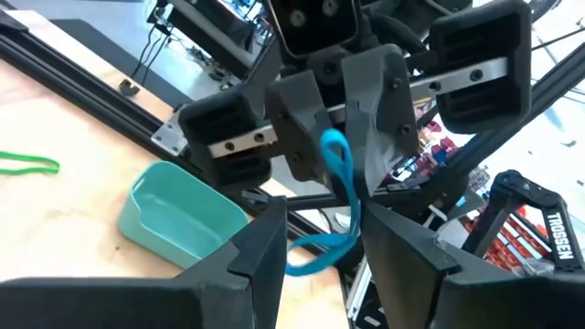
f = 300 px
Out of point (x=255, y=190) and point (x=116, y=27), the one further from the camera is point (x=116, y=27).
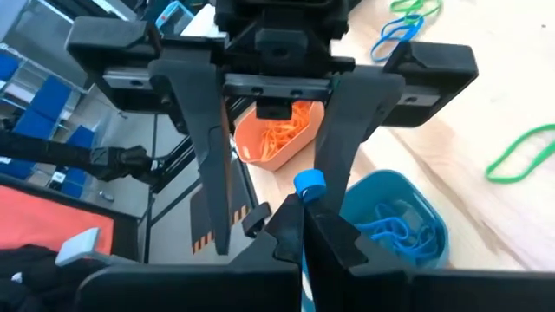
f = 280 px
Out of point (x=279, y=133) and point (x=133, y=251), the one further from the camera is point (x=133, y=251).
